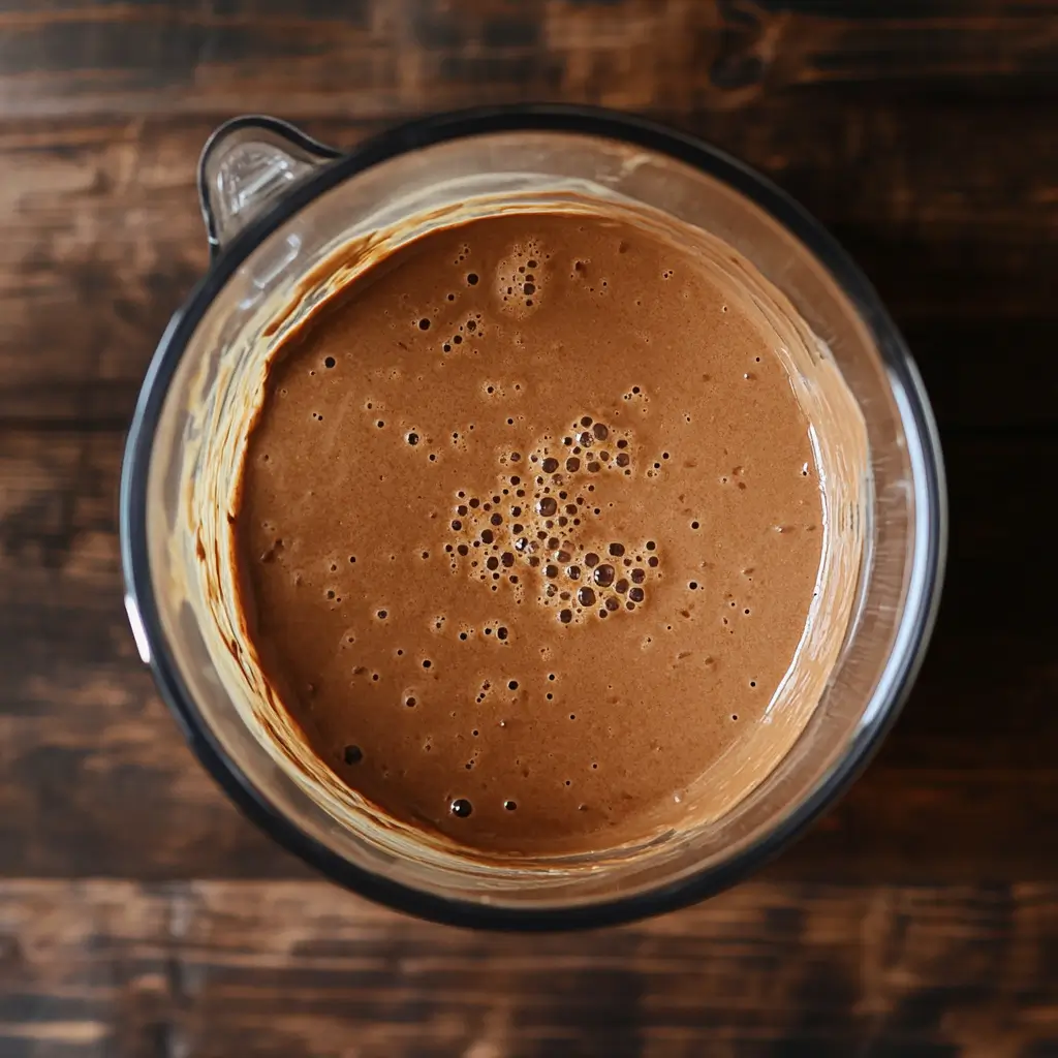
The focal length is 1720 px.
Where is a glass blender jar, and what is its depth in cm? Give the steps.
Location: (412, 194)
Edge pixels: (204, 208), (850, 779)
Apparent span = sqrt((850 - 204)^2 + (779 - 208)^2) = 862 px
Physical span: about 16.0 cm
Distance from the camera = focal length * physical span / apparent span = 1720 * 16.0 / 862 = 31.9 cm
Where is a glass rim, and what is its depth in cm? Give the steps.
Location: (906, 403)
Edge pixels: (125, 574), (937, 454)
Apparent span = sqrt((937 - 125)^2 + (574 - 454)^2) = 821 px
Physical span: about 14.8 cm
Distance from the camera = focal length * physical span / apparent span = 1720 * 14.8 / 821 = 31.0 cm
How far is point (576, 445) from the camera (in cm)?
34.4
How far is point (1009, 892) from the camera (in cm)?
36.6
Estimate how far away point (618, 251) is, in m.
0.34
